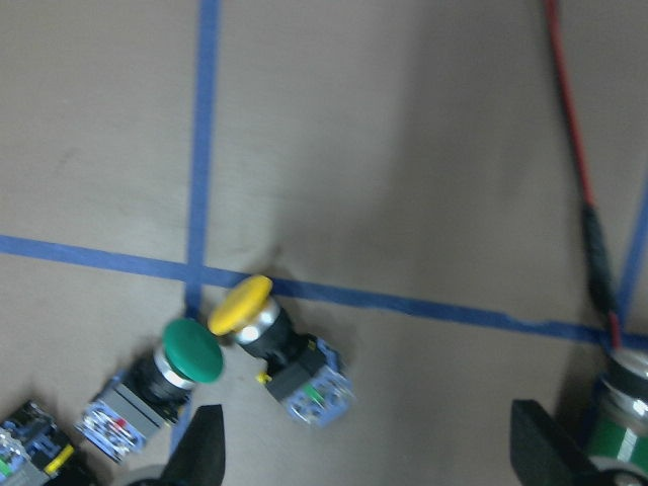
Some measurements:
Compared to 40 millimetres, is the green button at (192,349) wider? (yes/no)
no
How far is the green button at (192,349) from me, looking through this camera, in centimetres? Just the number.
23.5
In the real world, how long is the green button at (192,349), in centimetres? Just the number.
3.6
